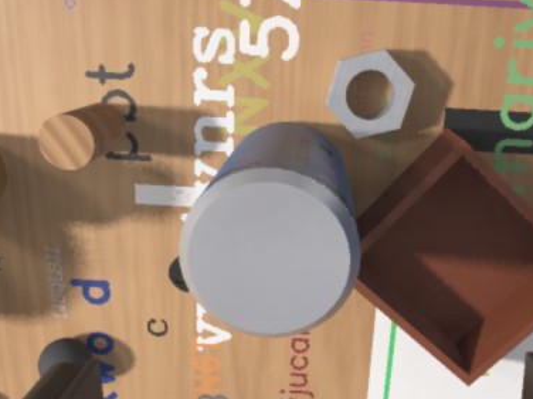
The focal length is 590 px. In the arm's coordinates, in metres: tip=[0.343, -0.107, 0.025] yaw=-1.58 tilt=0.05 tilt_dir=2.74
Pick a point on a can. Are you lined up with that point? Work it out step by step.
Can: at (274, 235)
Spot straight below the gripper: (315, 265)
Error right in the image ≈ -0.015 m
Error up in the image ≈ 0.012 m
Image right, in the arm's axes = (cos(yaw), sin(yaw)) = (cos(-1.58), sin(-1.58)) = (-0.009, -1.000)
Image up, in the arm's axes = (-sin(yaw), cos(yaw)) = (1.000, -0.009)
Move = error right · image right + error up · image up = -0.015 · (-0.009, -1.000) + 0.012 · (1.000, -0.009) = (0.012, 0.015) m
Goal = tip + move = (0.343, -0.107) + (0.012, 0.015) = (0.355, -0.092) m
Distance to move = √(0.012² + 0.015²) = 0.019 m
Lined up (within 0.02 m)? 0.019 < 0.02, so yes
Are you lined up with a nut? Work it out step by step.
Nut: at (387, 112)
Spot straight below the gripper: (315, 265)
Error right in the image ≈ 0.035 m
Error up in the image ≈ 0.041 m
Image right, in the arm's axes = (cos(yaw), sin(yaw)) = (cos(-1.58), sin(-1.58)) = (-0.009, -1.000)
Image up, in the arm's axes = (-sin(yaw), cos(yaw)) = (1.000, -0.009)
Move = error right · image right + error up · image up = 0.035 · (-0.009, -1.000) + 0.041 · (1.000, -0.009) = (0.041, -0.035) m
Goal = tip + move = (0.343, -0.107) + (0.041, -0.035) = (0.384, -0.142) m
Distance to move = √(0.041² + (-0.035)²) = 0.054 m
Lined up (within 0.02 m)? 0.054 ≥ 0.02, so no
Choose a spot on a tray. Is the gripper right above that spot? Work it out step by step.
Tray: at (464, 259)
Spot straight below the gripper: (315, 265)
Error right in the image ≈ 0.082 m
Error up in the image ≈ -0.044 m
Image right, in the arm's axes = (cos(yaw), sin(yaw)) = (cos(-1.58), sin(-1.58)) = (-0.009, -1.000)
Image up, in the arm's axes = (-sin(yaw), cos(yaw)) = (1.000, -0.009)
Move = error right · image right + error up · image up = 0.082 · (-0.009, -1.000) + (-0.044) · (1.000, -0.009) = (-0.045, -0.082) m
Goal = tip + move = (0.343, -0.107) + (-0.045, -0.082) = (0.298, -0.189) m
Distance to move = √((-0.045)² + (-0.082)²) = 0.094 m
Lined up (within 0.02 m)? 0.094 ≥ 0.02, so no
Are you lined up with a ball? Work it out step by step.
Ball: at (64, 353)
Spot straight below the gripper: (315, 265)
Error right in the image ≈ -0.145 m
Error up in the image ≈ -0.091 m
Image right, in the arm's axes = (cos(yaw), sin(yaw)) = (cos(-1.58), sin(-1.58)) = (-0.009, -1.000)
Image up, in the arm's axes = (-sin(yaw), cos(yaw)) = (1.000, -0.009)
Move = error right · image right + error up · image up = -0.145 · (-0.009, -1.000) + (-0.091) · (1.000, -0.009) = (-0.090, 0.146) m
Goal = tip + move = (0.343, -0.107) + (-0.090, 0.146) = (0.253, 0.039) m
Distance to move = √((-0.090)² + 0.146²) = 0.172 m
Lined up (within 0.02 m)? 0.172 ≥ 0.02, so no
